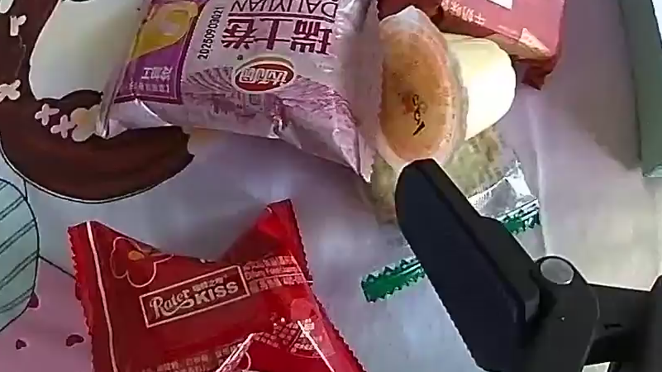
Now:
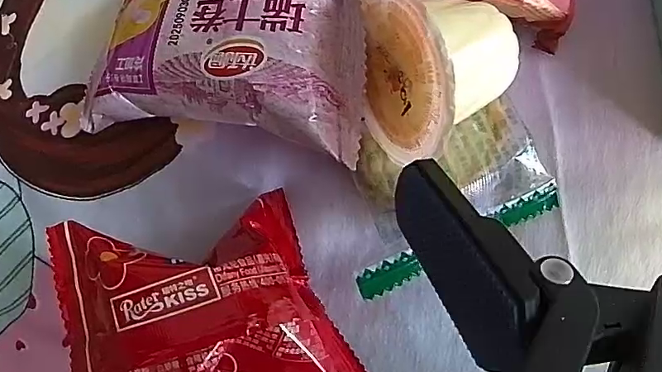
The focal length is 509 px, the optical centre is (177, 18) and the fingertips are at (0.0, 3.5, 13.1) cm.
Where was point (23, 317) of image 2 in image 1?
[24, 315]
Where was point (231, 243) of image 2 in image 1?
[246, 246]
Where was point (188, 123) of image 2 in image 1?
[202, 133]
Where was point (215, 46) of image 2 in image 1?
[246, 62]
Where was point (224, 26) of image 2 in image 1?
[255, 44]
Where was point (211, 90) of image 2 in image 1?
[240, 103]
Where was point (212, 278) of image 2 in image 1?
[242, 276]
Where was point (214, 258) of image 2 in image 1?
[230, 259]
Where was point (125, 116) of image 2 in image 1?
[142, 123]
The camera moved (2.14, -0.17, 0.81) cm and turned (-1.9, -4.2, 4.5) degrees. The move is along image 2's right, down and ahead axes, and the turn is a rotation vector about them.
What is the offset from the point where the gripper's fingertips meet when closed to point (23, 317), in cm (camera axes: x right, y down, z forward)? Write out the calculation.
In image 1: (24, 315)
Lens distortion: too large to triangulate
Estimated depth ≈ 16.3 cm
Right of the camera ≈ -5.9 cm
Down from the camera ≈ 11.4 cm
From the fingertips = (right, down, depth) - fingertips = (-5.9, 11.4, 16.3) - (0.0, 3.5, 13.1) = (-5.9, 7.9, 3.2) cm
Would closing now pinch that exact spot? no
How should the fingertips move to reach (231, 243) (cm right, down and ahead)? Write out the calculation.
In image 1: (246, 246)
Lens distortion: significant, but it mostly cancels in the depth
Without the rotation = (246, 246) rotated by (1.9, 4.2, -4.5) degrees = (300, 221)
Parallax in x = 300 - 231 = 69 px
Pixels from centre = 300 - 177 = 123 px
Depth = (focal length · move right - pixels from centre · move ahead) / parallax = (509 · 2.14 - 123 · 0.81) / 69 = (1089.26 - 99.63) / 69 = 989.63 / 69 = 14.3 cm
Right of the camera ≈ 1.6 cm
Down from the camera ≈ 6.8 cm
From the fingertips = (right, down, depth) - fingertips = (1.6, 6.8, 14.3) - (0.0, 3.5, 13.1) = (1.6, 3.3, 1.2) cm
Would closing now pinch that exact spot? no
